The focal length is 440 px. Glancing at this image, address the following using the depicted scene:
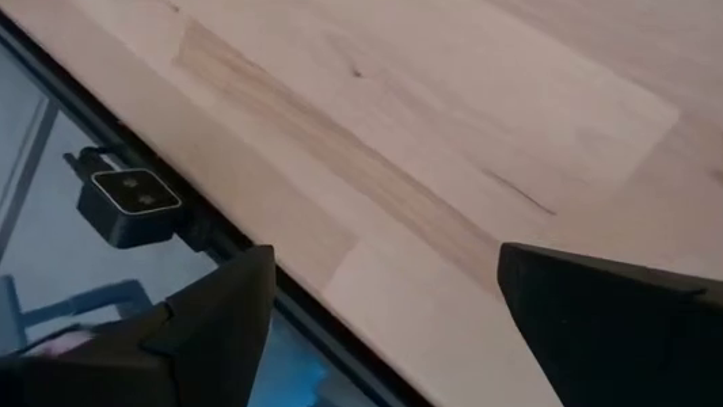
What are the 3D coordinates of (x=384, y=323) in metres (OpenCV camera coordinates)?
(0.013, 0.068, 0.255)

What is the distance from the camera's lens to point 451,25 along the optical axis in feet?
0.738

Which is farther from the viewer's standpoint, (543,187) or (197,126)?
(197,126)

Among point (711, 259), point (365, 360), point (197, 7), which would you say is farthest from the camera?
point (197, 7)

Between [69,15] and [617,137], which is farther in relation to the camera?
[69,15]

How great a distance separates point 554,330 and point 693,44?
0.564ft

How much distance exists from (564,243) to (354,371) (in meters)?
0.138

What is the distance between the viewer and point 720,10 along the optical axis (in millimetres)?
182

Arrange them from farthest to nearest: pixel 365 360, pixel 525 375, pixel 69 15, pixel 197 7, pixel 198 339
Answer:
pixel 69 15, pixel 197 7, pixel 365 360, pixel 525 375, pixel 198 339

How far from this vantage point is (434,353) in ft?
0.802

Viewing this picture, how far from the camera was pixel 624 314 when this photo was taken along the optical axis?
0.069 metres

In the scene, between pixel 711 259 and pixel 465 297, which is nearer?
pixel 711 259

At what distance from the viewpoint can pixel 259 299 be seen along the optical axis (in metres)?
0.094

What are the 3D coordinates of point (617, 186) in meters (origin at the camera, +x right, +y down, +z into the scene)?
(0.117, -0.008, 0.202)

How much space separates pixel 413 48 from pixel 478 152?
0.216 feet

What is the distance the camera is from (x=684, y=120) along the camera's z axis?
0.190m

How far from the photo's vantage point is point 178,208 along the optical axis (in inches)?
11.08

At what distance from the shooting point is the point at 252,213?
28.5 cm

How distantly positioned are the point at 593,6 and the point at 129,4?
0.996 feet

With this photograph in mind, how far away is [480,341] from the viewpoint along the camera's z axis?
0.768 feet

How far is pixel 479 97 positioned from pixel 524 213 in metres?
0.062

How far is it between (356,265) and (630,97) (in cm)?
16.1

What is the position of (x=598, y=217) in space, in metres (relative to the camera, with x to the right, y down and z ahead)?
(0.110, 0.006, 0.207)
